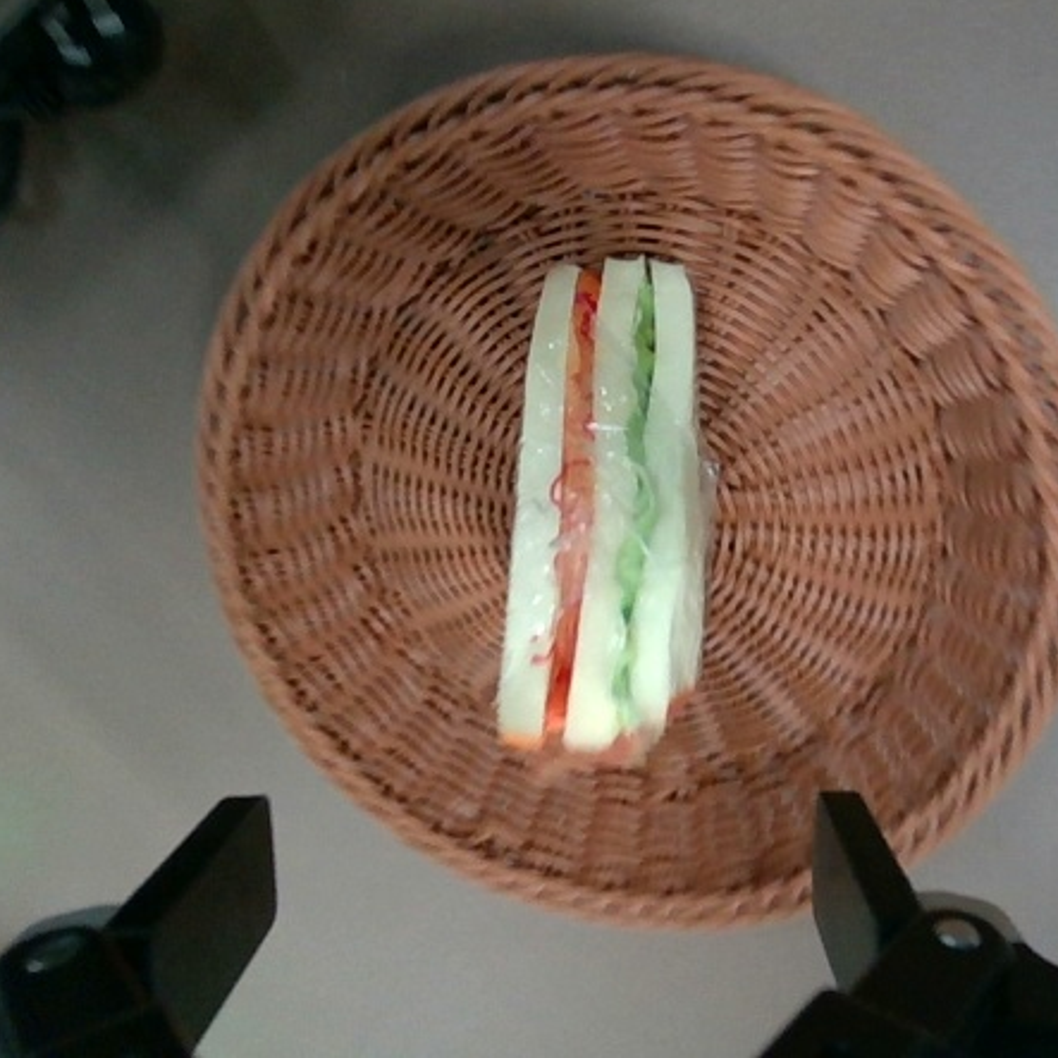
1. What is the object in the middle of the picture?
a wrapped sandwich
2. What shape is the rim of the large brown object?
Its rim is round.
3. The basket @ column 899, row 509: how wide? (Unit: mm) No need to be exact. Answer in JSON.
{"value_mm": 281}
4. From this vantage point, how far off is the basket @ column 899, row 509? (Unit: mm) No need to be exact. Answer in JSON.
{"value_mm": 315}
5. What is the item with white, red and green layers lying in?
a wicker basket
